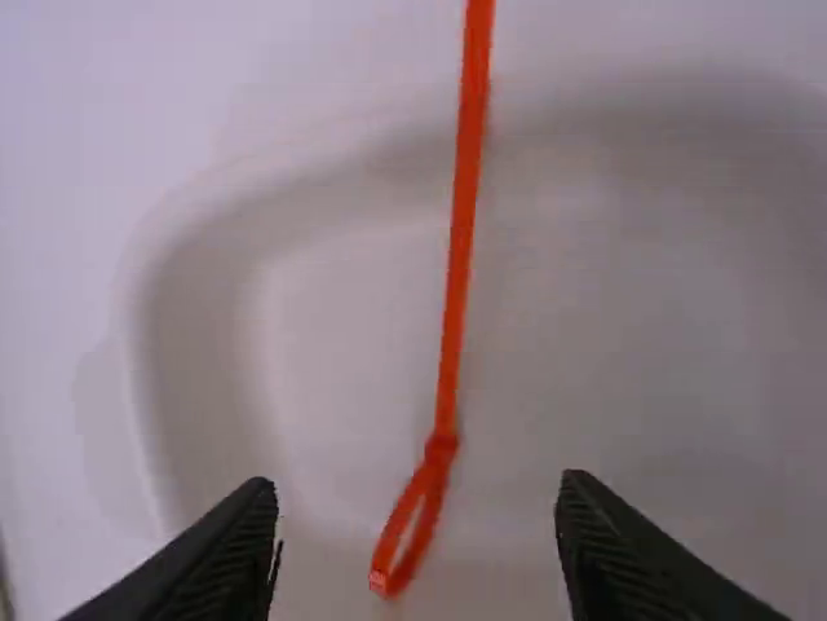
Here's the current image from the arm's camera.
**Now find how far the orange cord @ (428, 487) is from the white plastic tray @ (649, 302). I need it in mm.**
About 89 millimeters

